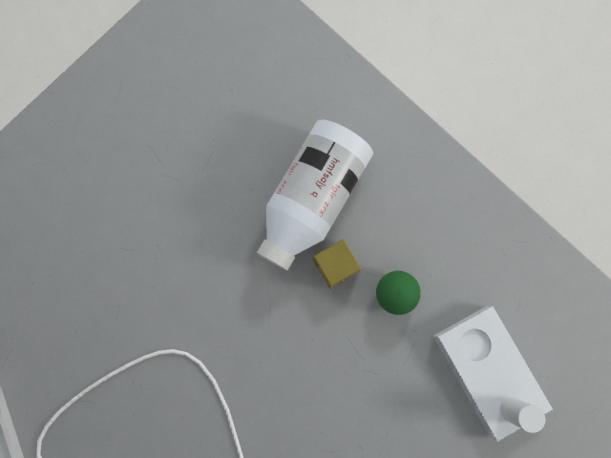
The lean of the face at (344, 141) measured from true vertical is 82°.
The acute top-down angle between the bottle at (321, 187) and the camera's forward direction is 31°.
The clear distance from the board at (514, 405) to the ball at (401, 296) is 30 mm.
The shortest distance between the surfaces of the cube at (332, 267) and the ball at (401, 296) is 18 mm.
